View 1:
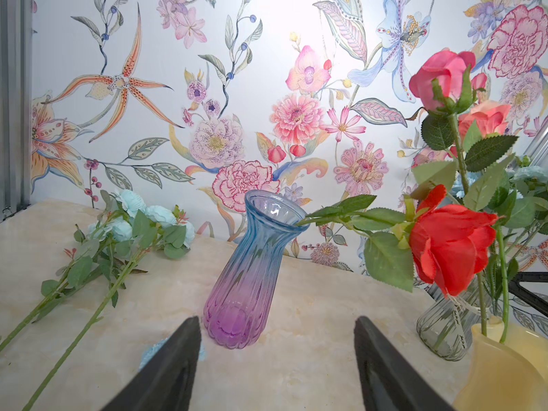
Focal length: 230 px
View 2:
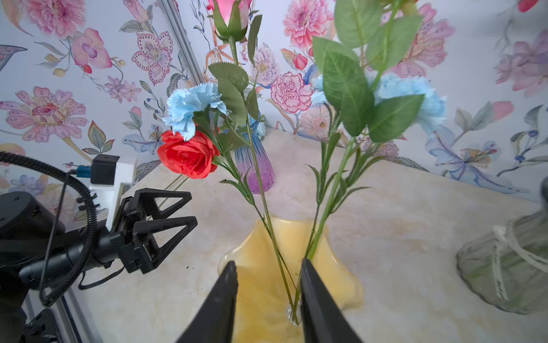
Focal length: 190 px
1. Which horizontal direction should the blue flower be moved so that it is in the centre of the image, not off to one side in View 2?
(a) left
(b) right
(b) right
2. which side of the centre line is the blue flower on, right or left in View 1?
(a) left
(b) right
(a) left
